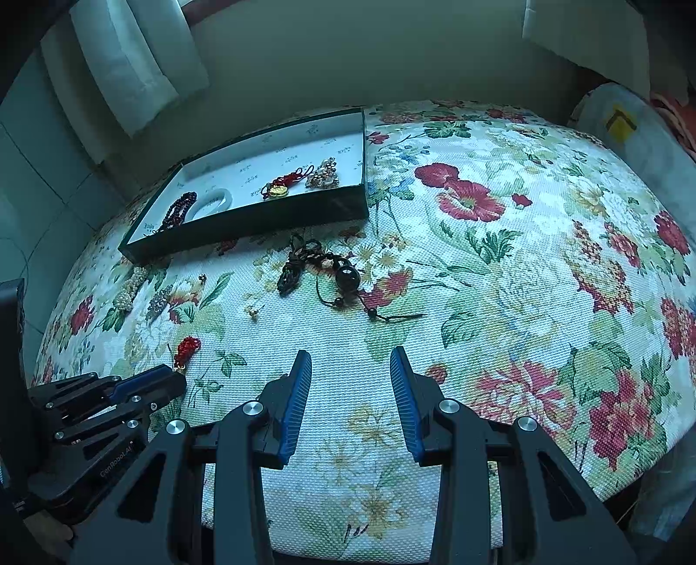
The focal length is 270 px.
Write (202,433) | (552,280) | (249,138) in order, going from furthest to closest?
(249,138) > (552,280) > (202,433)

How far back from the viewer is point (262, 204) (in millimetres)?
209

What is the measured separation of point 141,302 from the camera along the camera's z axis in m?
0.232

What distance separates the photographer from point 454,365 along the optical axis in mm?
142

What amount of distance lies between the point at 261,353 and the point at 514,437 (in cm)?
15.7

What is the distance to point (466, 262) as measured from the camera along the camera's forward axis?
0.589ft

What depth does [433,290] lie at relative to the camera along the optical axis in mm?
172

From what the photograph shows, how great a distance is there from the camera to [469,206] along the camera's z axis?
21.1cm

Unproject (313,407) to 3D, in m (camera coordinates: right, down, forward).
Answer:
(-0.022, 0.068, 0.145)

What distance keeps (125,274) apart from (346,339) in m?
0.341

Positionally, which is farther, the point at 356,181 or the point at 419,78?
the point at 419,78

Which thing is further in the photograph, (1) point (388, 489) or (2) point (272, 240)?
(2) point (272, 240)

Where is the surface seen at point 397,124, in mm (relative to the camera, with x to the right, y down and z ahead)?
(68, -245, 334)

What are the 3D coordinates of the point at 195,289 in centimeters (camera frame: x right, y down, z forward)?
(-14.6, -0.1, 22.1)

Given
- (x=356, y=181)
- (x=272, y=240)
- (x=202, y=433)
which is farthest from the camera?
(x=356, y=181)

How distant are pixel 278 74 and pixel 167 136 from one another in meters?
0.361

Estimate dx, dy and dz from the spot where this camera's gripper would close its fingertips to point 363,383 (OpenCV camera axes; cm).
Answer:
(0.6, 1.7, 1.8)

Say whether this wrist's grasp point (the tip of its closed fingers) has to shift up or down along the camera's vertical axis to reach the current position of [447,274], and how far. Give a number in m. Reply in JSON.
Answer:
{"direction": "up", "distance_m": 0.048}

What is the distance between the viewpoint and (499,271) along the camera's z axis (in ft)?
0.556

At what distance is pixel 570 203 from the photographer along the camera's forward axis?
19.2 centimetres

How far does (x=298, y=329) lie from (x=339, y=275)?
0.046 metres

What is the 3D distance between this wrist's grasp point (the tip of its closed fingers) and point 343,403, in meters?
0.031

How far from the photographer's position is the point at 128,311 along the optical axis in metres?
0.230

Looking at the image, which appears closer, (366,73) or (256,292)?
(256,292)

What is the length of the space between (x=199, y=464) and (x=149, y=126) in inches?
33.62

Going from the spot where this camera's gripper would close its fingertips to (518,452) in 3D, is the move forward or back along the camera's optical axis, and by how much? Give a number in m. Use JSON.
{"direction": "back", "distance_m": 0.075}

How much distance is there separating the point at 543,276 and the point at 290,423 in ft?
0.616
